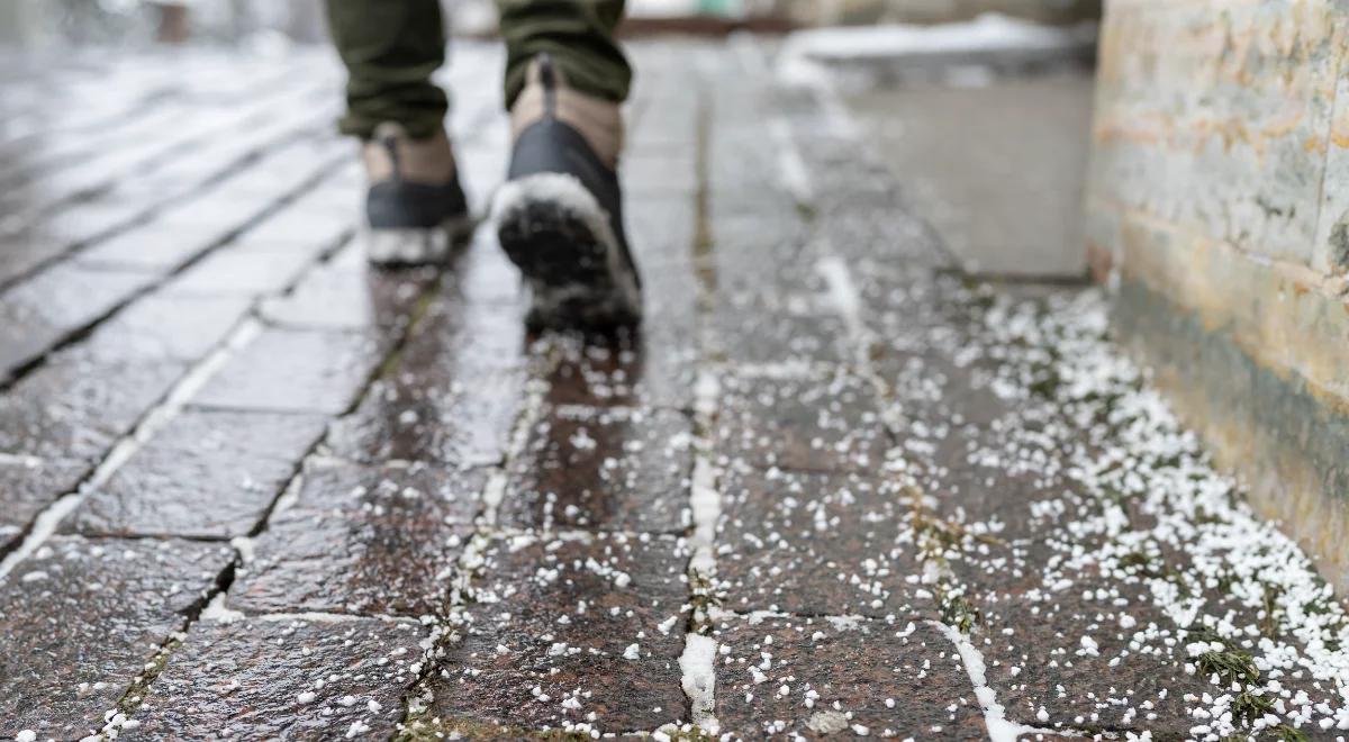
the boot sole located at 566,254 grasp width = 9 cm
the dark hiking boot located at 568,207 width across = 12 cm
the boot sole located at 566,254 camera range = 164 cm
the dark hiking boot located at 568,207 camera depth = 158 cm
